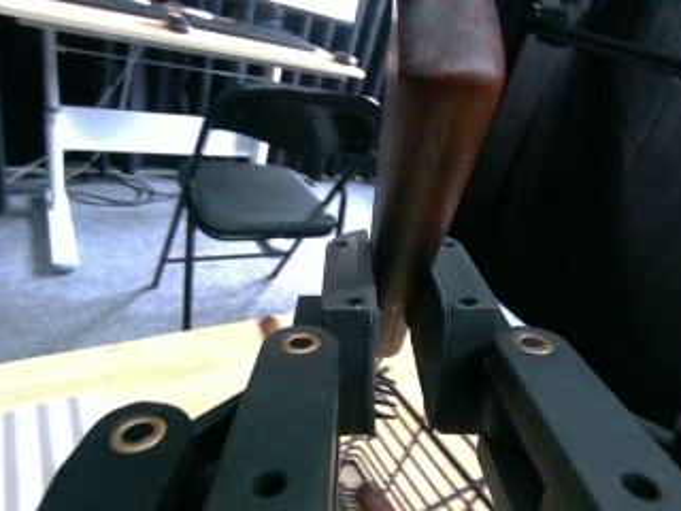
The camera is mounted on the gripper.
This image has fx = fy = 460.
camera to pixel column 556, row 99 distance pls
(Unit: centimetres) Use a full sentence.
Along the camera's viewing axis, pixel column 556, row 99 is 139.1 cm out.
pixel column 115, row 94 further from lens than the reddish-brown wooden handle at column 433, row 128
Yes
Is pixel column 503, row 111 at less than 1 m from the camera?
No
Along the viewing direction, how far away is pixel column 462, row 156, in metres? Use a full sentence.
The distance from the camera to pixel column 462, row 156 is 0.061 m.
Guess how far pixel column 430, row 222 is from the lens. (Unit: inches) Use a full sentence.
Looking through the camera, pixel column 430, row 222 is about 2.9 in away.
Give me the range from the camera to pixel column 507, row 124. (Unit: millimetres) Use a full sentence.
Pixel column 507, row 124 is at a depth of 1495 mm.
